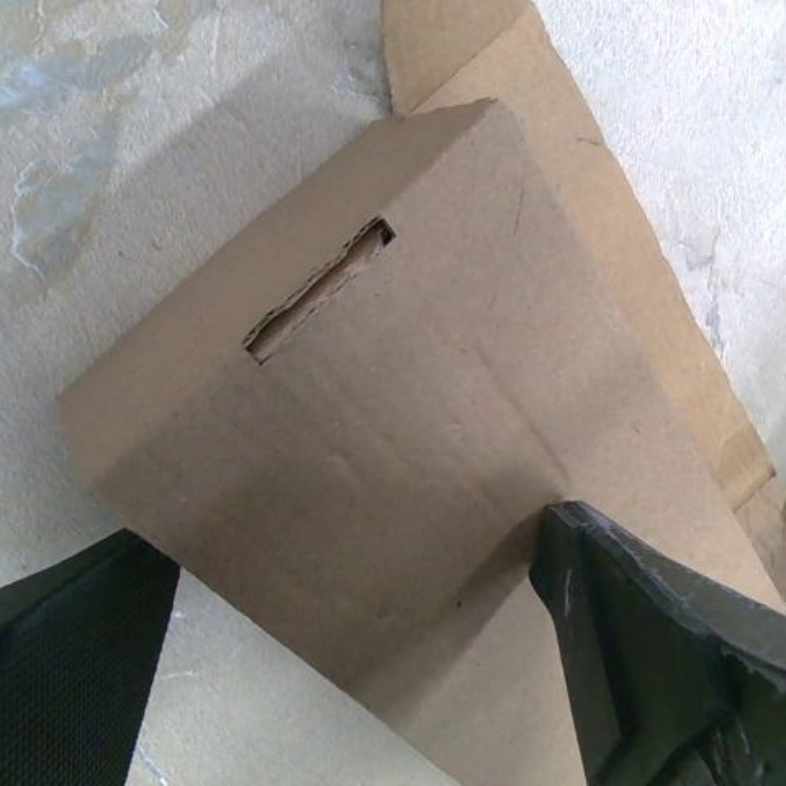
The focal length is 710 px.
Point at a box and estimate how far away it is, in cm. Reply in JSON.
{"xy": [380, 385], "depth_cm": 11.7}
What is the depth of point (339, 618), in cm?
12.5
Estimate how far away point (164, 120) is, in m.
0.139
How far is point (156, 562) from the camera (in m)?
0.126
